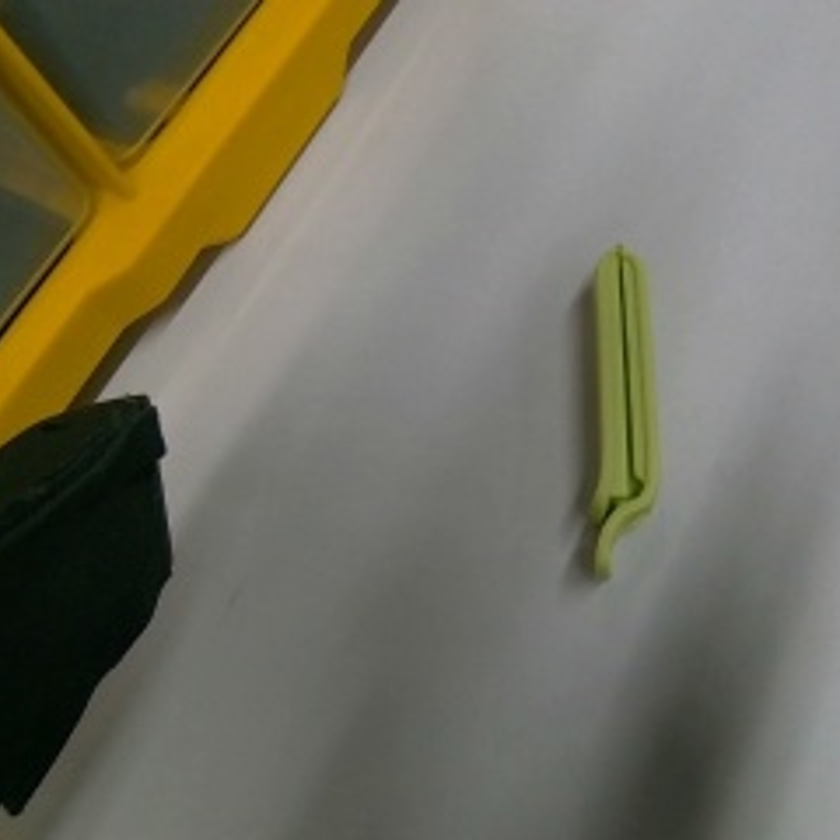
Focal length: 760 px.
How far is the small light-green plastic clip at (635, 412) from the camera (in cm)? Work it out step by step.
Physical size ≈ 1.1 cm
Endpoints: (598, 412), (657, 413)
Apparent size = √((657 − 598)² + (413 − 412)²) = 59 px
Depth = focal length × physical size / apparent size = 760 × 1.1 / 59 = 14.2 cm
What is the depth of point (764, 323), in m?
0.158
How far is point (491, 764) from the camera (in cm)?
13.3
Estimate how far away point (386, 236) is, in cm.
17.7
